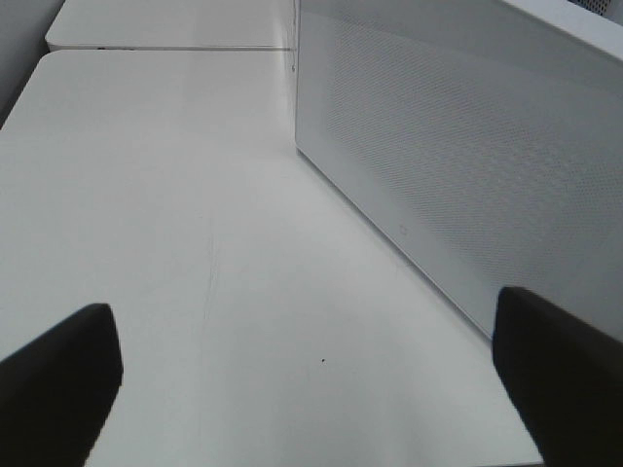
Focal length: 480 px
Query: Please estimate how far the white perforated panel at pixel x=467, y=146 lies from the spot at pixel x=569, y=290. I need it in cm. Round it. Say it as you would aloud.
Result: eleven centimetres
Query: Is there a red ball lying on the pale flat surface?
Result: No, there is no red ball on the surface.
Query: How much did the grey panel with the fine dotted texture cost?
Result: Can't tell from the photo
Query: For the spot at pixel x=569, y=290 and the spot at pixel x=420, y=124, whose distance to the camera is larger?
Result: the spot at pixel x=420, y=124
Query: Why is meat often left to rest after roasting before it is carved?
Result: Resting helps the meat keep its juices when it is cut.
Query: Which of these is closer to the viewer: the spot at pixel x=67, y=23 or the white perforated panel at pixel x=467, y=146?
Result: the white perforated panel at pixel x=467, y=146
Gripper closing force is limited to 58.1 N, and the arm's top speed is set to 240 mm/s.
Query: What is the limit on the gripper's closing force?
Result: 58.1 N
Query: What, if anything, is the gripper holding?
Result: Nothing
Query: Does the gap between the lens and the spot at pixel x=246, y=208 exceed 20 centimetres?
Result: yes
